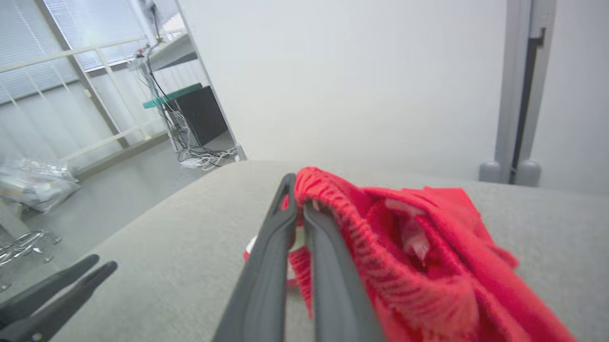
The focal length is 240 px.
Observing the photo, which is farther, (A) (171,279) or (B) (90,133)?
(B) (90,133)

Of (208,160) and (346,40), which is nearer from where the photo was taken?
(346,40)

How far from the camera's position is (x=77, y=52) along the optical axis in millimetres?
1901

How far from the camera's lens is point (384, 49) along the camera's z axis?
1.752ft

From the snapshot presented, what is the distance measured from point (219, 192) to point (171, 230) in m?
0.109

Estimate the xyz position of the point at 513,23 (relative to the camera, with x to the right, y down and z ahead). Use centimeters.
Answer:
(37.3, -25.6, 38.9)

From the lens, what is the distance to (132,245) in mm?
363

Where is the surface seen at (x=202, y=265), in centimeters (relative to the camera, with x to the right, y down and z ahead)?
(-11.9, 11.7, 27.8)

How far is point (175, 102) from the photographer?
1.701 metres

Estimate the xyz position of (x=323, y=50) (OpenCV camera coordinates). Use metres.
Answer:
(0.058, -0.315, 0.621)

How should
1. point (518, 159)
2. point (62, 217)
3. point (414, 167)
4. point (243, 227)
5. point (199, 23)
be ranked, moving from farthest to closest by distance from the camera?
point (62, 217)
point (199, 23)
point (414, 167)
point (518, 159)
point (243, 227)

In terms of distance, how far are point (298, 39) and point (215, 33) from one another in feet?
1.193

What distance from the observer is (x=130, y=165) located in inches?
81.59

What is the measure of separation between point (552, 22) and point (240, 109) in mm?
909

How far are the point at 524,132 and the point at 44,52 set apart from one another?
3.016 meters

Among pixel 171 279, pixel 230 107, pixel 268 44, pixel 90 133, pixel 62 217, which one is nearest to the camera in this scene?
pixel 171 279

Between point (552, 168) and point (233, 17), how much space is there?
0.929 m

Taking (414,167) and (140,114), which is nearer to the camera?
(414,167)

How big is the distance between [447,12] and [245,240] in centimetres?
54.6

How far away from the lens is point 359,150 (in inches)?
27.86

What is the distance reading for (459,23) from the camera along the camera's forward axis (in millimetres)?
433

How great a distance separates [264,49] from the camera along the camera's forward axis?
2.407 ft

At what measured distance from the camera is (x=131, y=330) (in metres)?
0.226
